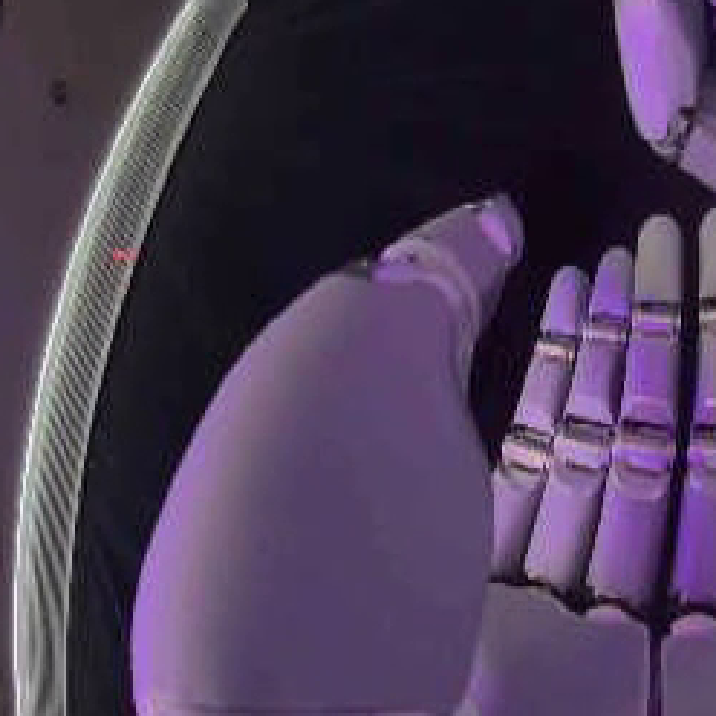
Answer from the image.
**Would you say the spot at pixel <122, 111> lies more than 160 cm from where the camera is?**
No

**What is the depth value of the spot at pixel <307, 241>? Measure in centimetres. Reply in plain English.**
The estimated depth of the spot at pixel <307, 241> from the camera is 76.7 cm.

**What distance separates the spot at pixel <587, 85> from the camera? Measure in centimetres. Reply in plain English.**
The camera is separated from the spot at pixel <587, 85> by 53.5 cm.

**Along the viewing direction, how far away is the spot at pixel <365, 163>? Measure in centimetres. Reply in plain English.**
In camera coordinates, the spot at pixel <365, 163> has a depth of 73.8 cm.

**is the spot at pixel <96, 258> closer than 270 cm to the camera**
Yes

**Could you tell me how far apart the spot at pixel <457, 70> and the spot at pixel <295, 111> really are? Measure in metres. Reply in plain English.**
From the spot at pixel <457, 70> to the spot at pixel <295, 111> it is 0.423 m.

